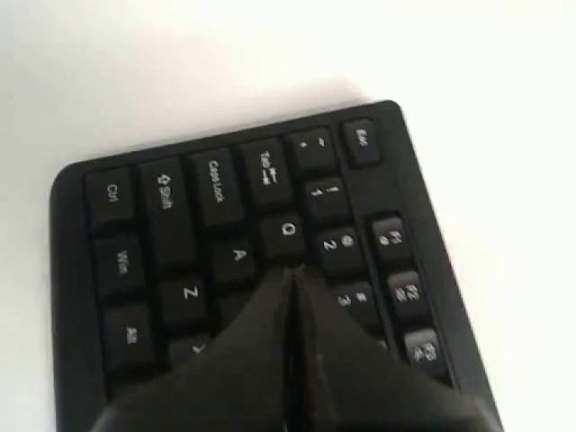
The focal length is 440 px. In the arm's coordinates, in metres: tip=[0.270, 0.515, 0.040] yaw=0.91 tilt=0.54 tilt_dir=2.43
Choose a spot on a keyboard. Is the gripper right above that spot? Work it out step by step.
Keyboard: at (166, 233)
Going straight down, the gripper lands at: (284, 309)
Offset right in the picture ≈ -0.043 m
Offset up in the picture ≈ 0.027 m
Picture right, in the arm's axes = (cos(yaw), sin(yaw)) = (cos(0.91), sin(0.91)) = (0.614, 0.790)
Picture up, in the arm's axes = (-sin(yaw), cos(yaw)) = (-0.790, 0.614)
Move = offset right × picture right + offset up × picture up = -0.043 × (0.614, 0.790) + 0.027 × (-0.790, 0.614) = (-0.048, -0.017) m
Target = tip + move = (0.270, 0.515) + (-0.048, -0.017) = (0.222, 0.498) m
Length of the move = √((-0.048)² + (-0.017)²) = 0.051 m
Lined up (within 0.02 m)? 0.051 ≥ 0.02, so no
